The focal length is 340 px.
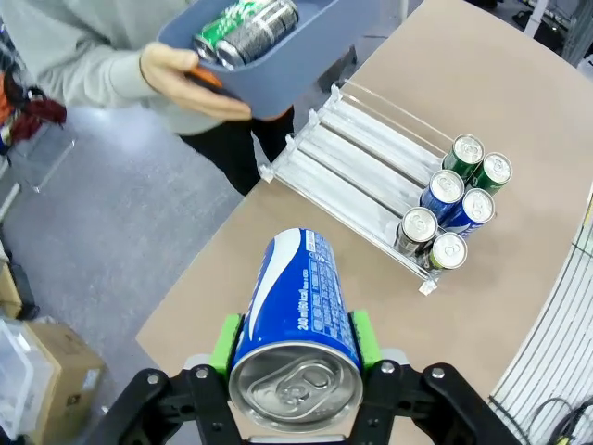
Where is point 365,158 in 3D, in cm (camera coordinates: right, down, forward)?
(13.0, -12.7, 62.0)

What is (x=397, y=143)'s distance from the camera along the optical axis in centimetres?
61.9

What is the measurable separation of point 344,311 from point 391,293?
1.466 ft

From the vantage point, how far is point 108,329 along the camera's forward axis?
152.9 centimetres

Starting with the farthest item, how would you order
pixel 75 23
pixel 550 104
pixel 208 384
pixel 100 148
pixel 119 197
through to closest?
pixel 100 148
pixel 119 197
pixel 550 104
pixel 75 23
pixel 208 384

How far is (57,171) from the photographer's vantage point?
1.891 metres

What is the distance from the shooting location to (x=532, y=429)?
1.750 feet

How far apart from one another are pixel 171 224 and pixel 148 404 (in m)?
1.667

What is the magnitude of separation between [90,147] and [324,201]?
6.496ft

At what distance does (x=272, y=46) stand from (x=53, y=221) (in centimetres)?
209.3

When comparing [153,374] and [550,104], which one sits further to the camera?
[550,104]

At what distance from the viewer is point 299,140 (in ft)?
2.132

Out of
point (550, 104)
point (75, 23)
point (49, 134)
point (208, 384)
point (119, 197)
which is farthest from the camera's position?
point (49, 134)

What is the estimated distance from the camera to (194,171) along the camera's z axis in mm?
1706

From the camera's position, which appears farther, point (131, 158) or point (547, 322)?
point (131, 158)

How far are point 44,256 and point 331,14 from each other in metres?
2.218

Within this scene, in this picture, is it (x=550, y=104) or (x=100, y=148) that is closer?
(x=550, y=104)

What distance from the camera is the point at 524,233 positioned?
54.0 centimetres

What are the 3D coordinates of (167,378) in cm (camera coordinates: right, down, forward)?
(-4.3, 5.1, 9.7)

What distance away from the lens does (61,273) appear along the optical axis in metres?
1.662

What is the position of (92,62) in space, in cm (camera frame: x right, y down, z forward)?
(-30.1, -23.7, 38.2)

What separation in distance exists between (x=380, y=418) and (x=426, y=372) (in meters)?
0.027

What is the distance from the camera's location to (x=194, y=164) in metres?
1.720
